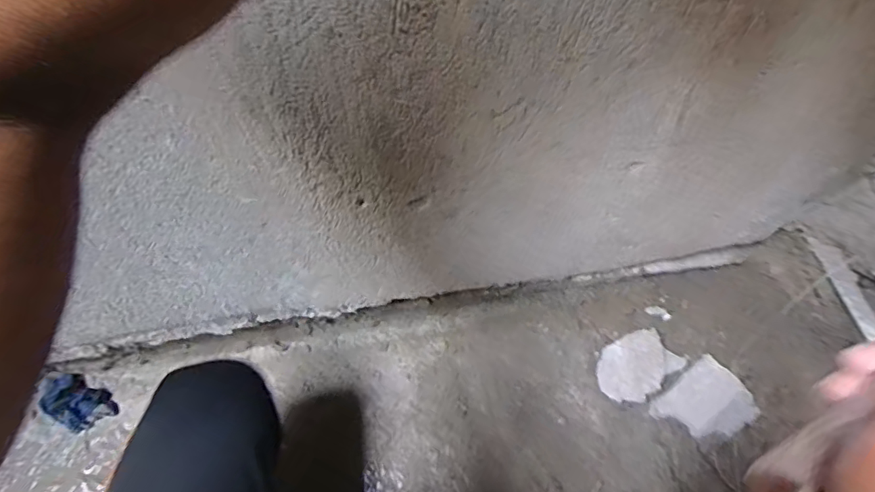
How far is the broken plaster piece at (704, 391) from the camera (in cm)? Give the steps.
Edge pixels: (654, 417), (716, 361)
Physical size ≈ 12.4 cm
Size in pixels = √((716 − 654)² + (417 − 361)²) = 84 px
Focal length ≈ 530 px
Depth = focal length × physical size / size in pixels = 530 × 12.4 / 84 = 78.2 cm
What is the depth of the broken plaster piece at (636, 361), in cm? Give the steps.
Edge pixels: (600, 390), (659, 335)
Physical size ≈ 12.3 cm
Size in pixels = √((659 − 600)² + (390 − 335)²) = 81 px
Depth = focal length × physical size / size in pixels = 530 × 12.3 / 81 = 80.5 cm
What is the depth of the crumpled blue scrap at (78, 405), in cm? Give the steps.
Edge pixels: (48, 373), (118, 414)
Physical size ≈ 13.1 cm
Size in pixels = √((118 − 48)² + (414 − 373)²) = 81 px
Depth = focal length × physical size / size in pixels = 530 × 13.1 / 81 = 85.7 cm
